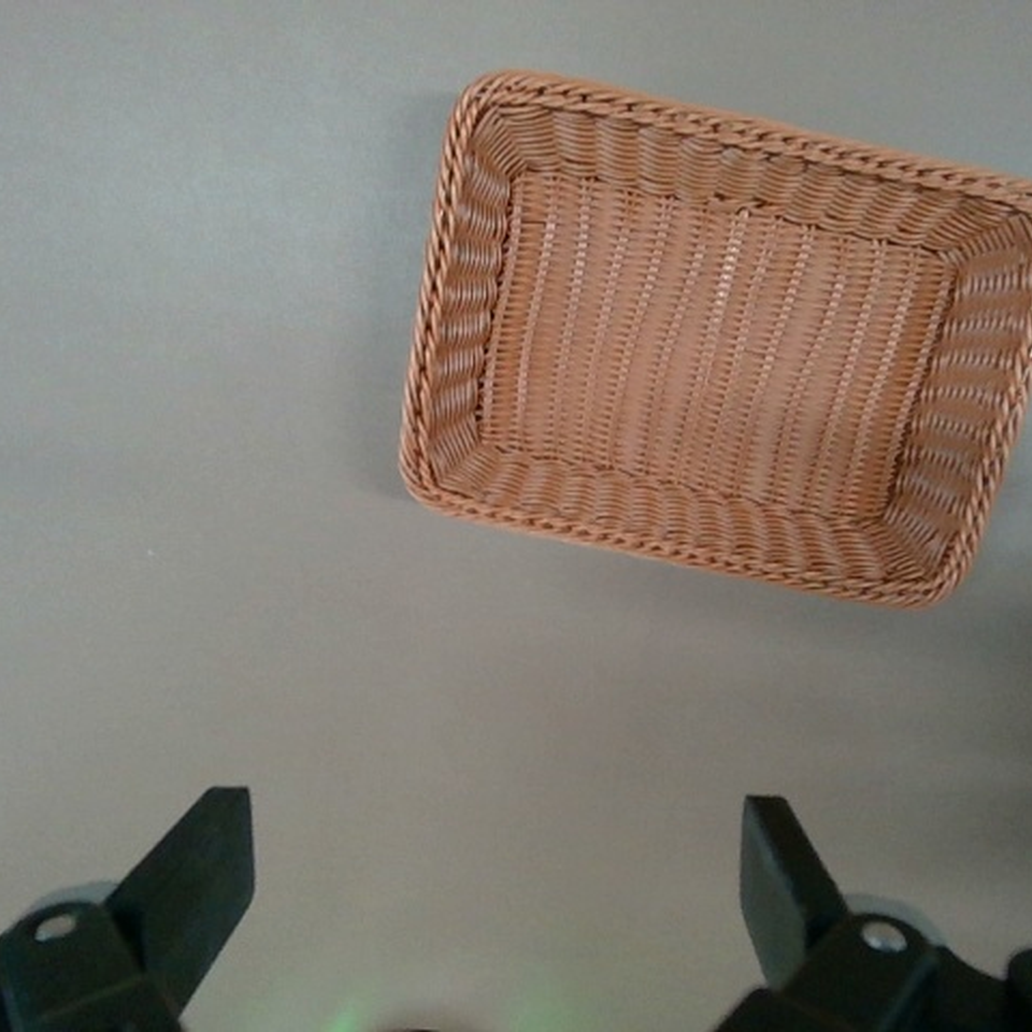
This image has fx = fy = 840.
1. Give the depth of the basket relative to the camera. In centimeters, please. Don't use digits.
Fifty-two centimetres
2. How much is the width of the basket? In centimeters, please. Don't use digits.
Twenty-four centimetres
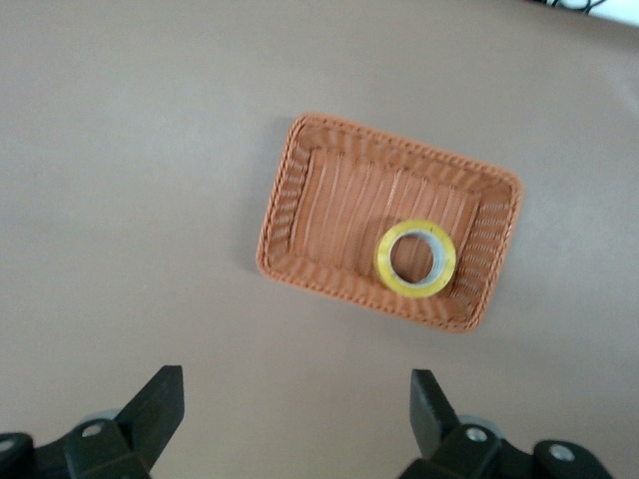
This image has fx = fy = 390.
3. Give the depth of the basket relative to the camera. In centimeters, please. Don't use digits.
Sixty centimetres
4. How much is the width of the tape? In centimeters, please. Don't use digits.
Twelve centimetres
